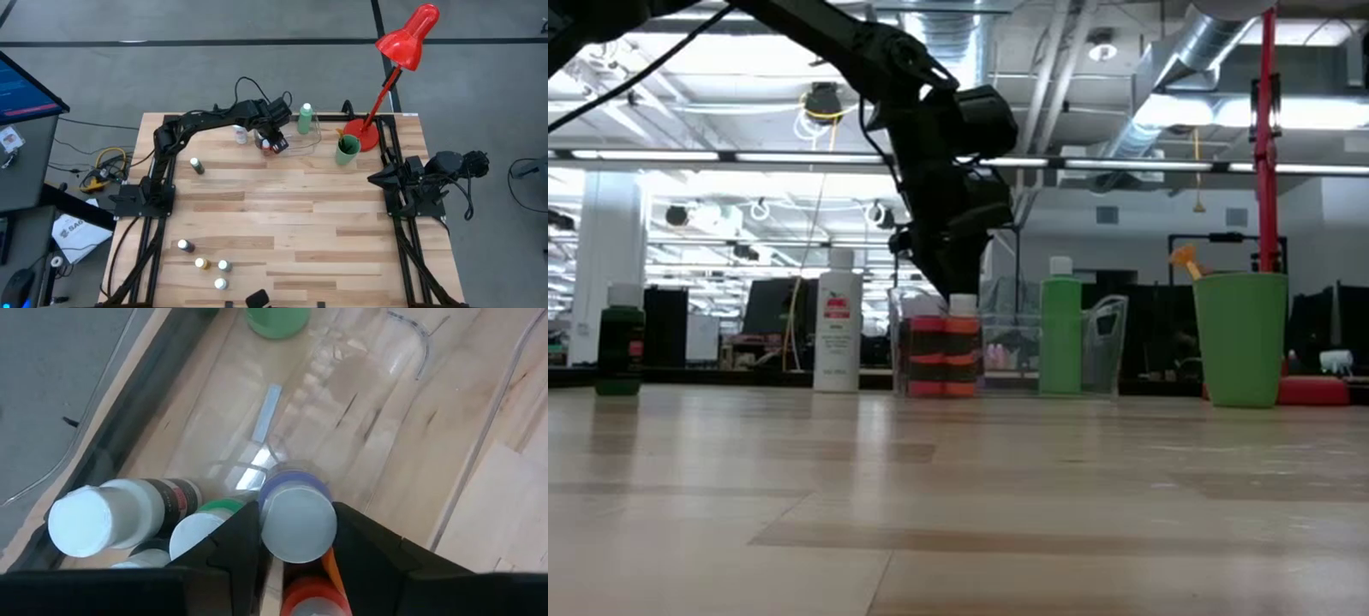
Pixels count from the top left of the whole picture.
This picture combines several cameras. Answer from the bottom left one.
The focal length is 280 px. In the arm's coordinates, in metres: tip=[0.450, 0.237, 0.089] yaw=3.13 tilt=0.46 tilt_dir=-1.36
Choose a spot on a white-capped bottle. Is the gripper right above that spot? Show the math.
White-capped bottle: at (296, 518)
Going straight down, the gripper lands at: (301, 513)
Offset right in the picture ≈ -0.001 m
Offset up in the picture ≈ 0.000 m
Picture right, in the arm's axes = (cos(yaw), sin(yaw)) = (cos(3.13), sin(3.13)) = (-1.000, 0.012)
Picture up, in the arm's axes = (-sin(yaw), cos(yaw)) = (-0.012, -1.000)
Move = offset right · picture right + offset up · picture up = -0.001 · (-1.000, 0.012) + 0.000 · (-0.012, -1.000) = (0.001, 0.000) m
New position = tip + move = (0.450, 0.237) + (0.001, 0.000) = (0.451, 0.237) m
Length of the move = √(0.001² + 0.000²) = 0.001 m
Lined up (within 0.02 m)? 0.001 < 0.02, so yes
